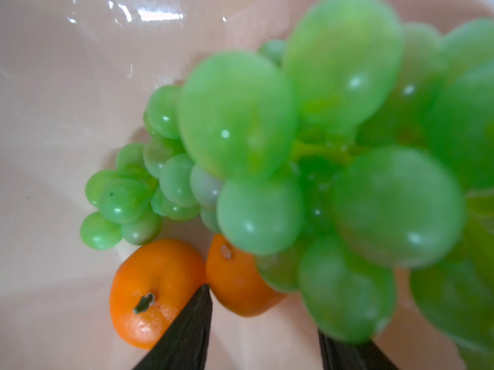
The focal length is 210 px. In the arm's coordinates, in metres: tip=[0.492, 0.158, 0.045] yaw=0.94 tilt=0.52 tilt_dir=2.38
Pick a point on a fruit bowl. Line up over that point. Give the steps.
Fruit bowl: pixel (74, 60)
Where the gripper would land: (265, 297)
Gap right in the picture ≈ -0.093 m
Gap up in the picture ≈ 0.104 m
Picture right, in the arm's axes = (cos(yaw), sin(yaw)) = (cos(0.94), sin(0.94)) = (0.590, 0.808)
Picture up, in the arm's axes = (-sin(yaw), cos(yaw)) = (-0.808, 0.590)
Move = gap right × picture right + gap up × picture up = -0.093 × (0.590, 0.808) + 0.104 × (-0.808, 0.590) = (-0.139, -0.014) m
Target = tip + move = (0.492, 0.158) + (-0.139, -0.014) = (0.353, 0.144) m
Distance to move = √((-0.139)² + (-0.014)²) = 0.140 m
Lined up before the move (within 0.02 m)? 0.140 ≥ 0.02, so no
